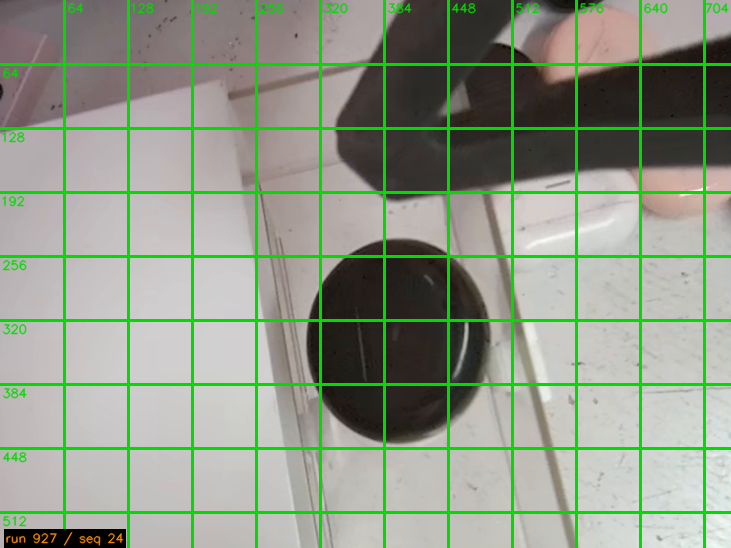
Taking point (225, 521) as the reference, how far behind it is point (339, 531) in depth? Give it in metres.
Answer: Estimated 0.136 m.
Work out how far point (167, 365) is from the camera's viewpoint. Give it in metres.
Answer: 0.152 m.
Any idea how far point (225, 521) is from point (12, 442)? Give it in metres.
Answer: I'd say 0.053 m.
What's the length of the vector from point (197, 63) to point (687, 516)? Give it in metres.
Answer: ~0.288 m
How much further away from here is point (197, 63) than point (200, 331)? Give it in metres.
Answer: by 0.185 m
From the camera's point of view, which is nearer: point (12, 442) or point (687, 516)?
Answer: Closer: point (12, 442)
